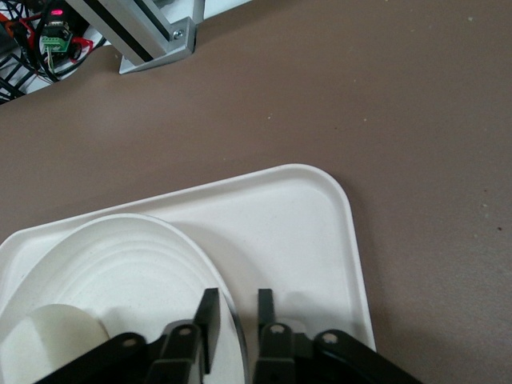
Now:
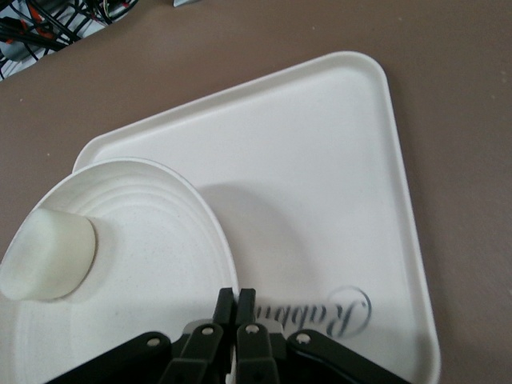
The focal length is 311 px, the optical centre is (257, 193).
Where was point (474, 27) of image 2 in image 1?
[448, 143]
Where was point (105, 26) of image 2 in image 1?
[50, 83]
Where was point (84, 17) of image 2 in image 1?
[28, 70]
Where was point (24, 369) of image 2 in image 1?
out of view
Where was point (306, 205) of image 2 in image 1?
hidden
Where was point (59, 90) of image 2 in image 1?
out of view
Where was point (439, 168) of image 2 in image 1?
[416, 327]
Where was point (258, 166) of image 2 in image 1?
hidden
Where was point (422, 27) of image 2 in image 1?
[391, 134]
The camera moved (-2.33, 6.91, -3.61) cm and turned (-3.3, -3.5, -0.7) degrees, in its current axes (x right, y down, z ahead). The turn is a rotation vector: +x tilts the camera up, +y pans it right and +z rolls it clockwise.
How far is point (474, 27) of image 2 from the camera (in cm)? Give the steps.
In image 1: (448, 143)
Lens distortion: small
Corrected for the turn = (448, 143) rotated by (3.3, 3.5, 0.7) degrees = (478, 125)
Shift in y = 125 − 27 = 98 px
Pixels from centre = 125 − 193 = -68 px
Depth = (focal length × move down − pixels from centre × move ahead) ÷ shift = (311 × 6.91 − (-68) × (-3.61)) ÷ 98 = (2149.01 − 245.48) ÷ 98 = 1903.53 ÷ 98 = 19.4 cm
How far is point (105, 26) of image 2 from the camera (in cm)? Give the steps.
In image 1: (50, 83)
Lens distortion: small
Corrected for the turn = (50, 83) rotated by (3.3, 3.5, 0.7) degrees = (74, 65)
Shift in y = 65 − 26 = 39 px
Pixels from centre = 65 − 193 = -128 px
Depth = (focal length × move down − pixels from centre × move ahead) ÷ shift = (311 × 6.91 − (-128) × (-3.61)) ÷ 39 = (2149.01 − 462.08) ÷ 39 = 1686.93 ÷ 39 = 43.3 cm
